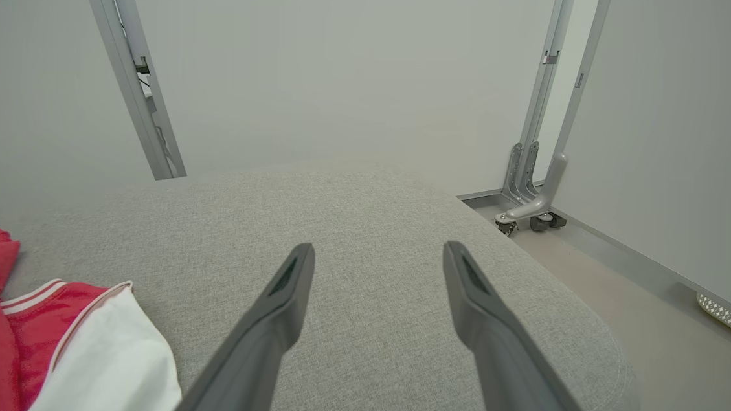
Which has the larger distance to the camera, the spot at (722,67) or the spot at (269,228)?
the spot at (722,67)

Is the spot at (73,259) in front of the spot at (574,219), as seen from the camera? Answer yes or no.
yes

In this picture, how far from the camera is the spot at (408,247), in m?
roughly 0.318 m

